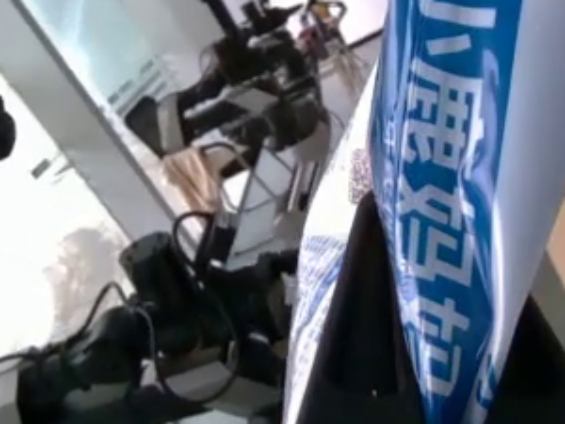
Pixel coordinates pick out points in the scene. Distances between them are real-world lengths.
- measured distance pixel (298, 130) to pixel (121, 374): 1099 millimeters
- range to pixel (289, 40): 2052 millimeters
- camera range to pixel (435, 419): 73 millimeters
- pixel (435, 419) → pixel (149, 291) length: 579 millimeters
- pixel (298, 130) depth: 1675 millimeters
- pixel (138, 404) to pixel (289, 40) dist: 1583 millimeters
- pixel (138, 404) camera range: 679 millimeters
